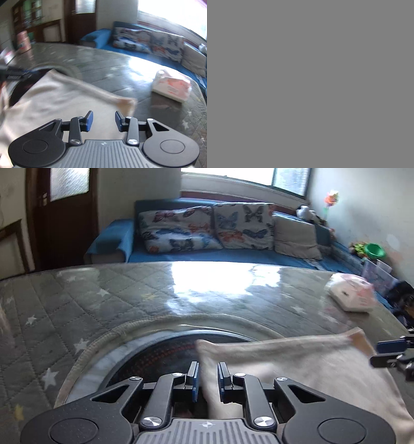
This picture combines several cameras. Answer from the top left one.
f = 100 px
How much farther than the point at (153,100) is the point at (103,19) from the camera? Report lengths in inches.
54.3
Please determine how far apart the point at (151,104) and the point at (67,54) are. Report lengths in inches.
15.5
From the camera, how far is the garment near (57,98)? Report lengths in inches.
8.9
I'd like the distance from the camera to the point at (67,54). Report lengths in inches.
16.3
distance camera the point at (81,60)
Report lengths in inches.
14.7
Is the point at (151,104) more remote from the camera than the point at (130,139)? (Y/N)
Y
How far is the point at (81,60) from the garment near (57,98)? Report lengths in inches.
7.8
